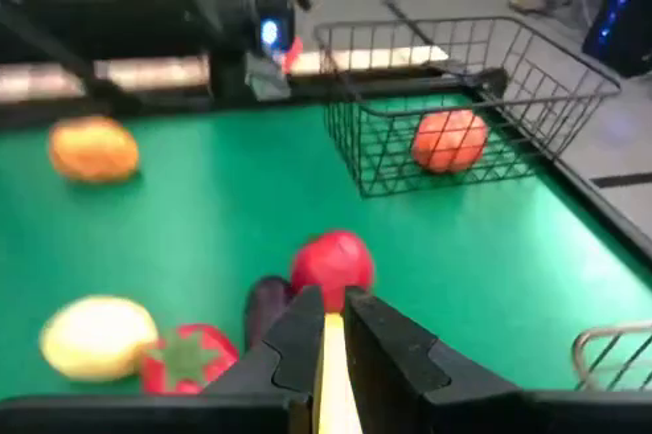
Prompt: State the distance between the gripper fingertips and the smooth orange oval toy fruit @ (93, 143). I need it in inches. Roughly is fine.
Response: 17 inches

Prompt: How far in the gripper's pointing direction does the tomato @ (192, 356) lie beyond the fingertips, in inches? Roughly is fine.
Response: 5 inches

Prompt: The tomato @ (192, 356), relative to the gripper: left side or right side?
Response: Left

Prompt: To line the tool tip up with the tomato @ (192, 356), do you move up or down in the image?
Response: Down

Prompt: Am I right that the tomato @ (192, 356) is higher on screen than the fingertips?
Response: No

